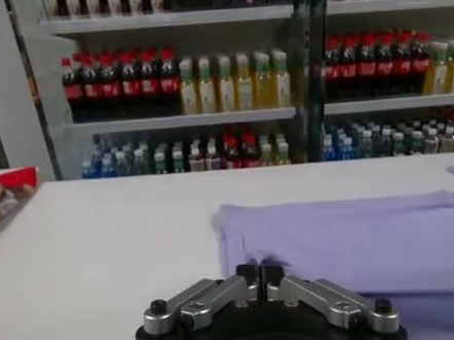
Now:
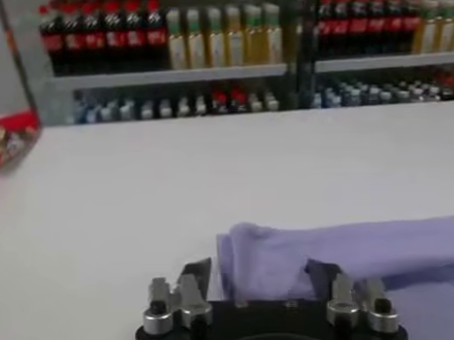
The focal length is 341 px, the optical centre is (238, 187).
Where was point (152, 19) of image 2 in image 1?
[165, 68]
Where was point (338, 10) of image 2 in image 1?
[346, 55]
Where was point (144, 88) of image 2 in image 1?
[159, 131]
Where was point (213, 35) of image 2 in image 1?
[223, 81]
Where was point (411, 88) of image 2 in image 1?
[425, 127]
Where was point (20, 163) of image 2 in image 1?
[11, 222]
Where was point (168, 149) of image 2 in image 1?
[153, 209]
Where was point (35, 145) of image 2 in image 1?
[30, 202]
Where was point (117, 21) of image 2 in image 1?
[132, 70]
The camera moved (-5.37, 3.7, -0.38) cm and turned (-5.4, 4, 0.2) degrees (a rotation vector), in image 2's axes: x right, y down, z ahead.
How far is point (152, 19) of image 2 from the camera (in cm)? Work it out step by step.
In image 1: (165, 68)
Lens distortion: small
With the camera's turn undone = (165, 68) rotated by (5.4, -4, -0.2) degrees = (136, 28)
Disparity in x = 136 - 152 = -16 px
Pixels from centre = 136 - 238 = -102 px
Depth = (focal length * move right - pixels from centre * move ahead) / disparity = (341 * (-5.37) - (-102) * (-0.38)) / (-16) = (-1831.17 - 38.76) / (-16) = -1869.93 / (-16) = 116.9 cm
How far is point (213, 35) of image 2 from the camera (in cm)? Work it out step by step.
In image 1: (223, 81)
Lens distortion: small
With the camera's turn undone = (223, 81) rotated by (5.4, -4, -0.2) degrees = (198, 44)
Disparity in x = 198 - 213 = -15 px
Pixels from centre = 198 - 238 = -40 px
Depth = (focal length * move right - pixels from centre * move ahead) / disparity = (341 * (-5.37) - (-40) * (-0.38)) / (-15) = (-1831.17 - 15.2) / (-15) = -1846.37 / (-15) = 123.1 cm
